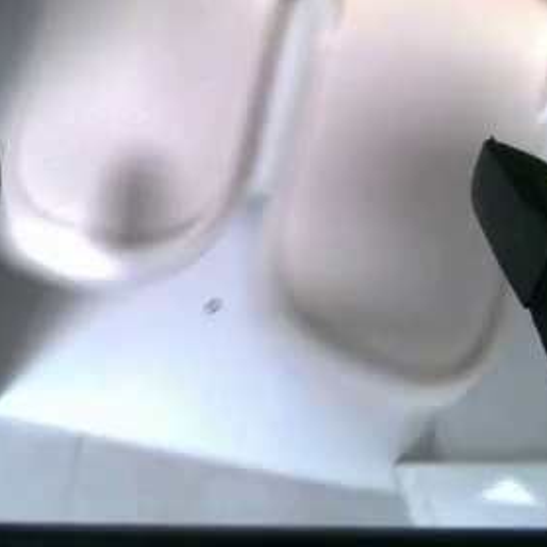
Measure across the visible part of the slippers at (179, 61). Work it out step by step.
Physical span ≈ 7.2 cm
Opposite edges: (35, 40), (268, 75)
Apparent span = sqrt((268 - 35)^2 + (75 - 40)^2) = 236 px
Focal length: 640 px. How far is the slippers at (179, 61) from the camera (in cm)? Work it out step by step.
Distance from the camera = focal length * physical span / apparent span = 640 * 7.2 / 236 = 19.5 cm
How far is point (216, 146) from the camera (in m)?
0.179
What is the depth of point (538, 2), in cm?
20.1
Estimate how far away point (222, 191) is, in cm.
17.5
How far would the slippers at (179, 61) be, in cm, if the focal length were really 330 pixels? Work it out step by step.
Distance from the camera = focal length * physical span / apparent span = 330 * 7.2 / 236 = 10.1 cm
